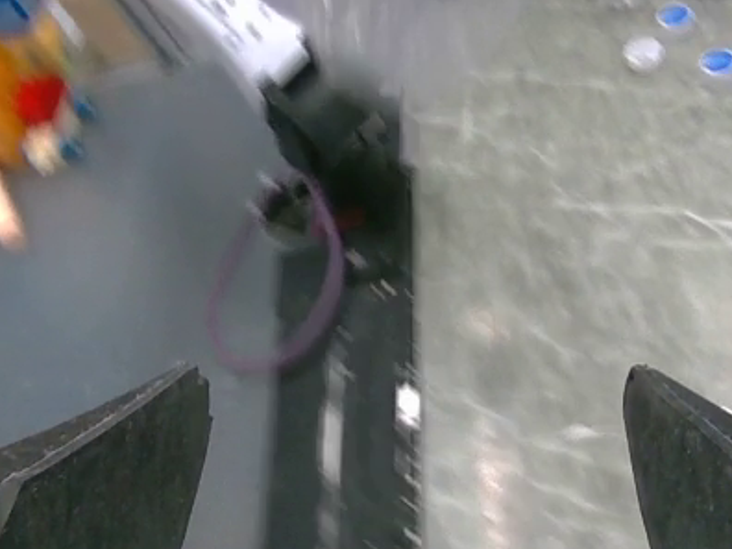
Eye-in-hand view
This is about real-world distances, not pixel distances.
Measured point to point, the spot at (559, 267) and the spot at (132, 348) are 38.3 centimeters apart.
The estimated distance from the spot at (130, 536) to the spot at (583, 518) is 39.0 centimeters.
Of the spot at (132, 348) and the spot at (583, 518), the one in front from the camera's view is the spot at (583, 518).
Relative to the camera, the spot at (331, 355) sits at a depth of 58.2 centimeters.
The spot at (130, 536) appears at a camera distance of 11.5 centimeters.
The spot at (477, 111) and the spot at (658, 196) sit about 19.5 centimeters from each other.
